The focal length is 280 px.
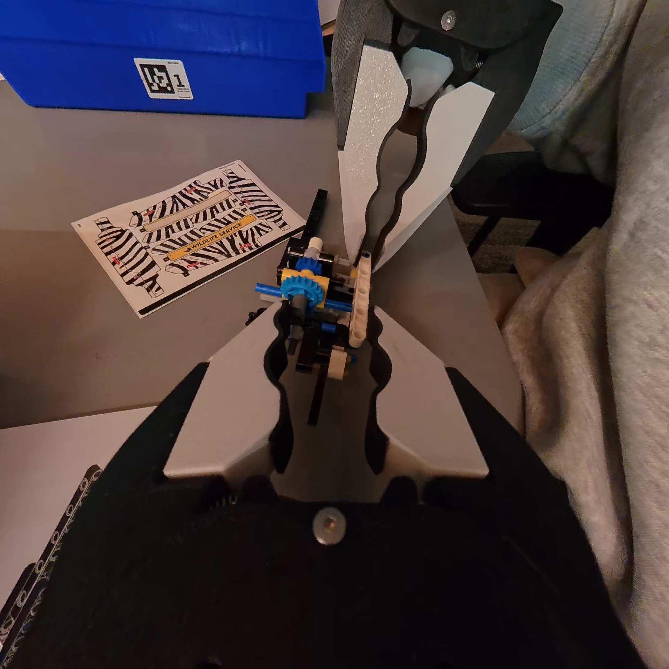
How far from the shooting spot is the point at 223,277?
8.02 inches

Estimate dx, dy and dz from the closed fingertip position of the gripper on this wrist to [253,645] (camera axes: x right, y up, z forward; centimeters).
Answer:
(-1.1, -5.7, -11.5)

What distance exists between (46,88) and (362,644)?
0.435m

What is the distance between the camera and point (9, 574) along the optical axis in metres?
0.118

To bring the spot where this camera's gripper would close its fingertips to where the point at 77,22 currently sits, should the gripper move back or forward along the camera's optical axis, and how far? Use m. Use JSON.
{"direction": "forward", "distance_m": 0.069}

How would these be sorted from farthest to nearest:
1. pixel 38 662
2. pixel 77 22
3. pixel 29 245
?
pixel 77 22 → pixel 29 245 → pixel 38 662

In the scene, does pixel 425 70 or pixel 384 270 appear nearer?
pixel 425 70

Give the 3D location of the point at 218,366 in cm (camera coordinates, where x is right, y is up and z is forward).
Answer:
(-3.8, -1.1, 9.2)

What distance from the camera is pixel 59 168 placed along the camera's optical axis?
0.235 metres

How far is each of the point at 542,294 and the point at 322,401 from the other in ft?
0.648

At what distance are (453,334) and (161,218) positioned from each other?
243 millimetres

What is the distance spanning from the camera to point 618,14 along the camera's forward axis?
17.4 centimetres

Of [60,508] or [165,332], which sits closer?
[60,508]

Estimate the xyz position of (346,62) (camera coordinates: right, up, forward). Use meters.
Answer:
(0.006, 0.123, 0.127)

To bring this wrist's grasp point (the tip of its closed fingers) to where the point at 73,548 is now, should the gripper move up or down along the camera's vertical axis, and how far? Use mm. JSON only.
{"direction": "down", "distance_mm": 53}

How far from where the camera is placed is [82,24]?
0.732 ft

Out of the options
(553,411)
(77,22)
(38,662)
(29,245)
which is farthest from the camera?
(77,22)

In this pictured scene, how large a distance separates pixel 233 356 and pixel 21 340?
0.545 feet

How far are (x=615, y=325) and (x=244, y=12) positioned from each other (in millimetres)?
346

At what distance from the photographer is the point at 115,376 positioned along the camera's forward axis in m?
0.163

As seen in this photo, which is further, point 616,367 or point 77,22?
point 77,22

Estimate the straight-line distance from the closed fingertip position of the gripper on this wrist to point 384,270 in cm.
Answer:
9.1

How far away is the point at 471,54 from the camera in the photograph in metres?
0.125

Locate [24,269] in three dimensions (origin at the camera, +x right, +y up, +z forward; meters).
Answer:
(-0.208, 0.043, 0.188)

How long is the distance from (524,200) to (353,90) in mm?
220

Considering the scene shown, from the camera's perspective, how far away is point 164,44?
9.48 inches

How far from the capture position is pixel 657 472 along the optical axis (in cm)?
12.0
